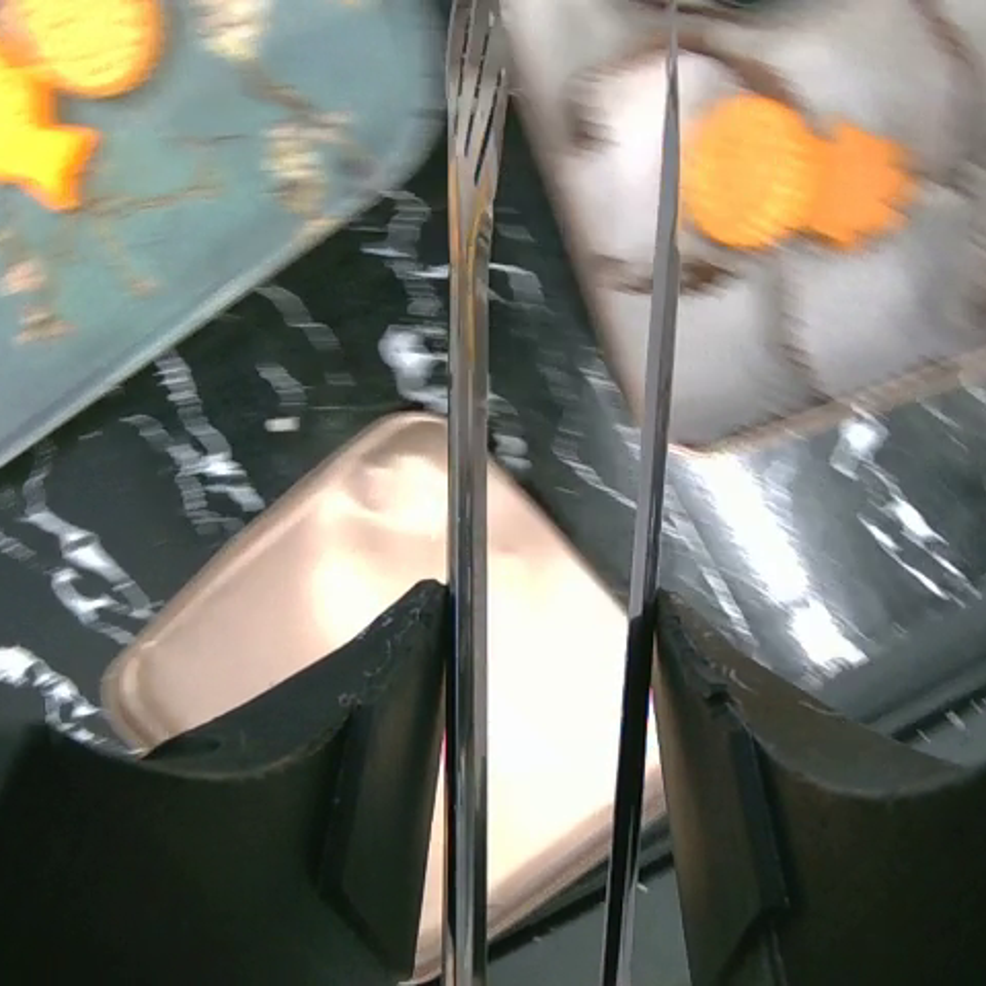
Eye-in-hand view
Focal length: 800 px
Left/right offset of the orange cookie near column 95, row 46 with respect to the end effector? 158 millimeters left
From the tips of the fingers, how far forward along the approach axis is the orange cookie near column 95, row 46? 206 millimeters
